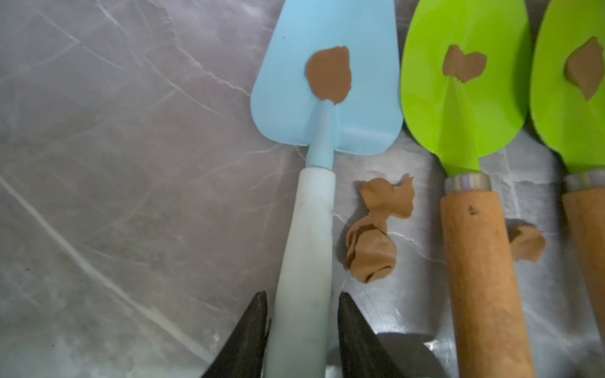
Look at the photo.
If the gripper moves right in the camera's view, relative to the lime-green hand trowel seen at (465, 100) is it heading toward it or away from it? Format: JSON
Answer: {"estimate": "toward it"}
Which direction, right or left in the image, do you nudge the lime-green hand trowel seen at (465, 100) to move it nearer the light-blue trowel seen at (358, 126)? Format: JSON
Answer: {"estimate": "left"}
